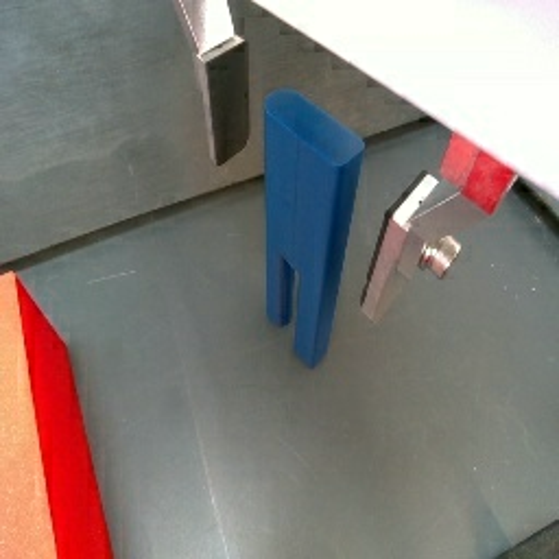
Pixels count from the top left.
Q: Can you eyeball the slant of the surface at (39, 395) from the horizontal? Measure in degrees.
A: 89
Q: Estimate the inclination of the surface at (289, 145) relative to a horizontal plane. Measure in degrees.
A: 89
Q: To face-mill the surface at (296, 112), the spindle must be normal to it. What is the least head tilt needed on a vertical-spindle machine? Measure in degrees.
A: 0
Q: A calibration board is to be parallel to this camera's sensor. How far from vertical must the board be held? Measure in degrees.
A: 51
